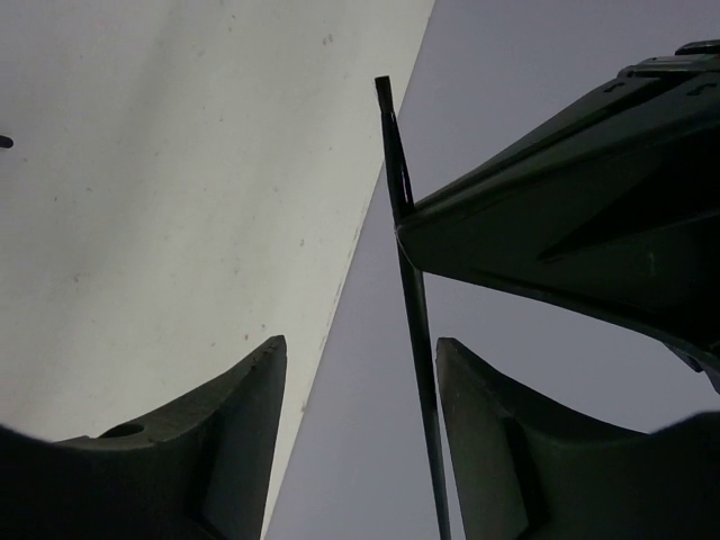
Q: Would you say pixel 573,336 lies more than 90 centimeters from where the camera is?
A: No
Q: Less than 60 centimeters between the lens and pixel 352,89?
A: Yes
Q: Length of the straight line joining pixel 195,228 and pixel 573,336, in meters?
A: About 0.439 meters
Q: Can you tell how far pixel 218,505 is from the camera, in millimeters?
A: About 79 millimeters
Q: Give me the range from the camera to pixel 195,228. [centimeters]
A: About 28.4 centimeters
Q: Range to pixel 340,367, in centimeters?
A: About 57.1 centimeters
